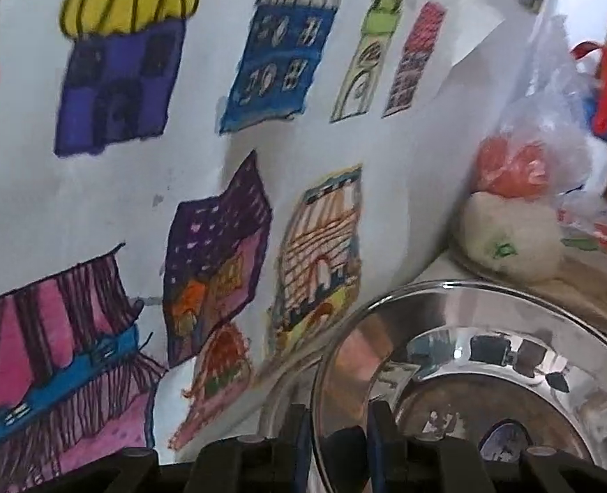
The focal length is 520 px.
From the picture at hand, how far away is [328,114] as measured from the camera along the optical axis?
0.20 m

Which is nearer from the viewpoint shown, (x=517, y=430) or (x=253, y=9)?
(x=253, y=9)

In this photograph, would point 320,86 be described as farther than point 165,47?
Yes

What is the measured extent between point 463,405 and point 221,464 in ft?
0.45

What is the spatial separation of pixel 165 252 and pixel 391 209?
0.18 m

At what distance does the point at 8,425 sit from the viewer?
0.394 feet

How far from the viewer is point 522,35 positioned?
1.389 ft

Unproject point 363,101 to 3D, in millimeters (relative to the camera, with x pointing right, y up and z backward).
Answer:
(26, 65, -226)

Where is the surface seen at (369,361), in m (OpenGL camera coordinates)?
(0.025, -0.043, -0.192)

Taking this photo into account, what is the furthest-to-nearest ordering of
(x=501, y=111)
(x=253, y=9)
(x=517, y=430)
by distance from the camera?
(x=501, y=111)
(x=517, y=430)
(x=253, y=9)

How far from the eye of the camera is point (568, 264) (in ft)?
1.31

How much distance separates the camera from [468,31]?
267 millimetres

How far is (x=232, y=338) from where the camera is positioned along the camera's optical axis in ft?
0.67

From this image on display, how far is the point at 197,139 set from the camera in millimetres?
141

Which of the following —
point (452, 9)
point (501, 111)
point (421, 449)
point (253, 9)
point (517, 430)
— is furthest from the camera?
point (501, 111)

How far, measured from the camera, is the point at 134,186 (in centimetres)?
12.9

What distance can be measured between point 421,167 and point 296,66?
7.47 inches

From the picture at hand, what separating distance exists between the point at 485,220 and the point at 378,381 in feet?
0.90

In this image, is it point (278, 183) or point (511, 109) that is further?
point (511, 109)

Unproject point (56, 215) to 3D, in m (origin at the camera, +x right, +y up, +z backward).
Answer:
(-0.058, 0.008, -0.112)

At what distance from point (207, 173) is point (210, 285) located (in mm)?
43

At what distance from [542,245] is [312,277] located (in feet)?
0.79

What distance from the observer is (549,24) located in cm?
46.8
